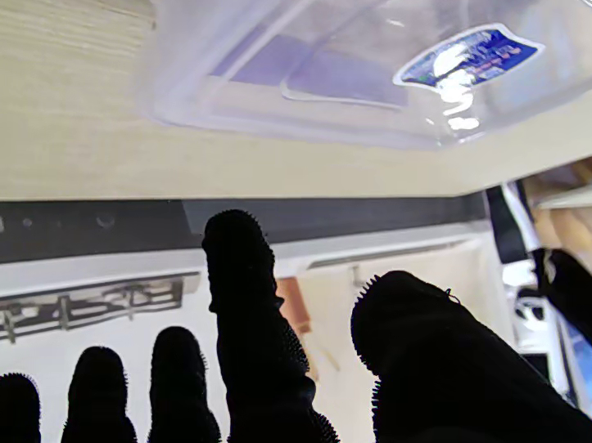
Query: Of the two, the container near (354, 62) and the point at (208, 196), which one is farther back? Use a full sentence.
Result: Seen from the camera, of the container near (354, 62) and the point at (208, 196) the further one is the point at (208, 196).
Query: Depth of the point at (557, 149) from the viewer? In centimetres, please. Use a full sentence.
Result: In this image, the depth of the point at (557, 149) is roughly 72.4 cm.
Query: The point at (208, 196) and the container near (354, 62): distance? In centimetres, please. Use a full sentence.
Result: A straight line from the point at (208, 196) to the container near (354, 62) would be 41.2 cm long.
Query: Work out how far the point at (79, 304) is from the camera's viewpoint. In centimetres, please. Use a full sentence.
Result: In camera coordinates, the point at (79, 304) has a depth of 41.6 cm.
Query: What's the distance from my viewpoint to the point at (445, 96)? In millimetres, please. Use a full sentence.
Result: From the lens, the point at (445, 96) is about 200 mm away.
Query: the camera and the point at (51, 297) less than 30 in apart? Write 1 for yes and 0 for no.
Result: 1
